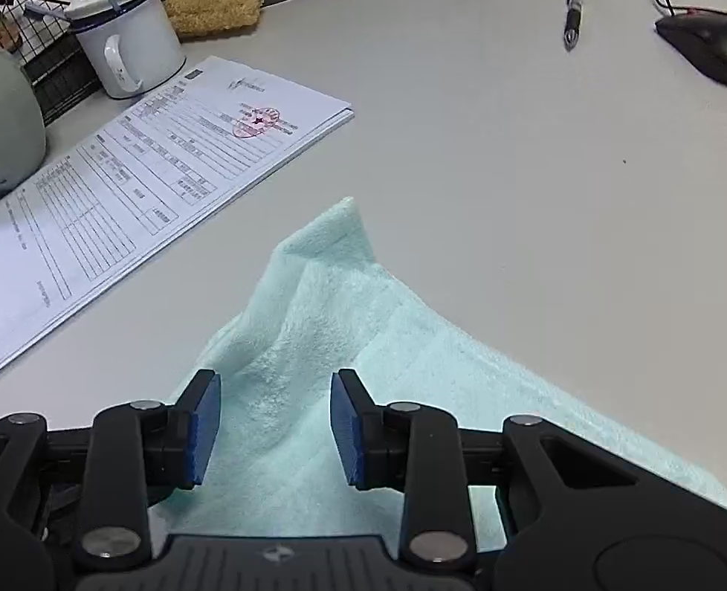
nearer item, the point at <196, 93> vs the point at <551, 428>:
The point at <551, 428>
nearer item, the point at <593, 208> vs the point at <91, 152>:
The point at <593, 208>
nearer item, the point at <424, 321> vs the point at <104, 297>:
The point at <424, 321>
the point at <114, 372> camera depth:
26.4 cm
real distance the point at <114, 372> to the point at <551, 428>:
23.4 cm
